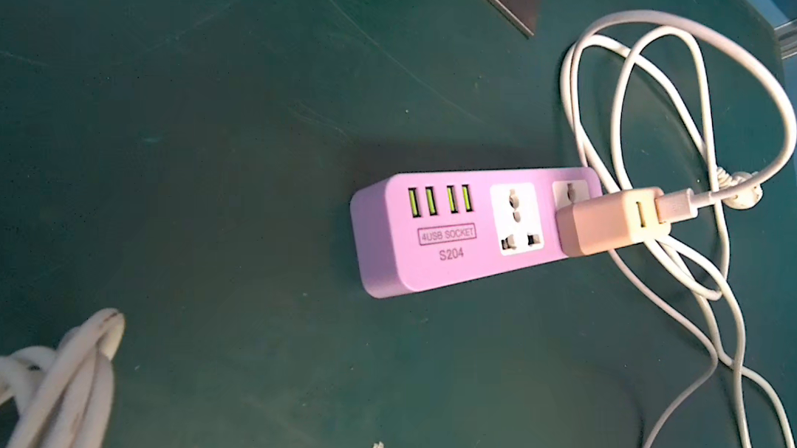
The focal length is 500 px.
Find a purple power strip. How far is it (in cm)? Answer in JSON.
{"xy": [458, 237], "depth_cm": 22.7}
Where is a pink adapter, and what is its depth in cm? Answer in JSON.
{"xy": [605, 222], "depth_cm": 24.8}
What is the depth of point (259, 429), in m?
0.19
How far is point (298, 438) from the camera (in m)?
0.20
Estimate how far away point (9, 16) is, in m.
0.16
